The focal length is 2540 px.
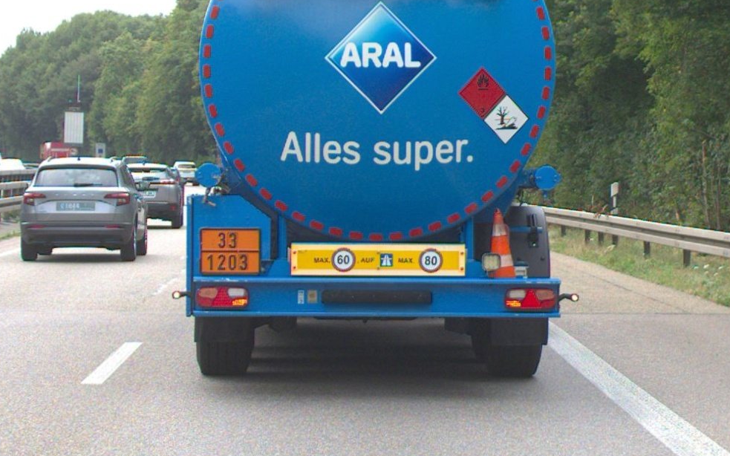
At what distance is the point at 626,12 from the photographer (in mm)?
59608

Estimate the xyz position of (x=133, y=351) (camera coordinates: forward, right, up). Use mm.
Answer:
(21003, -1908, -1013)

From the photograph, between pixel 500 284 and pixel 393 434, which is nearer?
pixel 393 434

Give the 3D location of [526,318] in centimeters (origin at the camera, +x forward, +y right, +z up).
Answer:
(1596, 101, -56)

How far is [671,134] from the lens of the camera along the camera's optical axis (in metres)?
59.7

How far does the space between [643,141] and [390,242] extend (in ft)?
153

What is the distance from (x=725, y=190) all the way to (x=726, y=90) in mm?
2029

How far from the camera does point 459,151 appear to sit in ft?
52.7

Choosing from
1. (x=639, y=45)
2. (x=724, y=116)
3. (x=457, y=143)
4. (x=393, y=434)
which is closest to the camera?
(x=393, y=434)

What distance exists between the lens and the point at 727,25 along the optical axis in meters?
48.0

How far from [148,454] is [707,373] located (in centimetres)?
675

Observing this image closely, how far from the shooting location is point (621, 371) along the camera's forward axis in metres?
19.4

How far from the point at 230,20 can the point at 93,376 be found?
3.47 metres

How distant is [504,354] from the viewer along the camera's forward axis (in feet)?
62.2

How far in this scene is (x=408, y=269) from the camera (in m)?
15.9

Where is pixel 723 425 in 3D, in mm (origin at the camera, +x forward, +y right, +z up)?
(15482, 2185, -1200)

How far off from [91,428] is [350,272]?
198 cm

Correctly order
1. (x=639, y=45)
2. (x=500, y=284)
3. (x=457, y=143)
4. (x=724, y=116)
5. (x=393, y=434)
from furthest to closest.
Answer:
1. (x=639, y=45)
2. (x=724, y=116)
3. (x=500, y=284)
4. (x=457, y=143)
5. (x=393, y=434)

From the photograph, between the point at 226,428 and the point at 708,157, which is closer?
the point at 226,428

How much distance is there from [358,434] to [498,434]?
85cm

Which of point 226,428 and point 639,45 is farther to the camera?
point 639,45

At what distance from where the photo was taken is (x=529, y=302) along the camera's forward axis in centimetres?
1596

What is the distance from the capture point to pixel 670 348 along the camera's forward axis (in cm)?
2160
